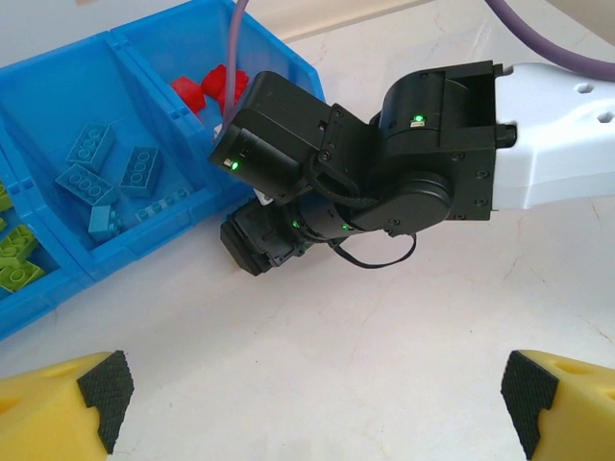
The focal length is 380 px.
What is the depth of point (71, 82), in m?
0.44
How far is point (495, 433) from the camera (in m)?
0.34
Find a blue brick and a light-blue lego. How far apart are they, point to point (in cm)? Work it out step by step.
Blue brick: pixel (141, 173), depth ≈ 44.4 cm
Light-blue lego: pixel (80, 181), depth ≈ 43.2 cm
Gap in the image plane ≈ 6.7 cm
Depth gap = 44.4 - 43.2 = 1.2 cm
Total distance = √(gap in the image plane² + depth gap²) = √(6.7² + 1.2²) = 6.8 cm
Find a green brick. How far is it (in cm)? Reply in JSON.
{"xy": [17, 245], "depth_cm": 38.0}
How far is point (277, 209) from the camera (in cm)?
32.1
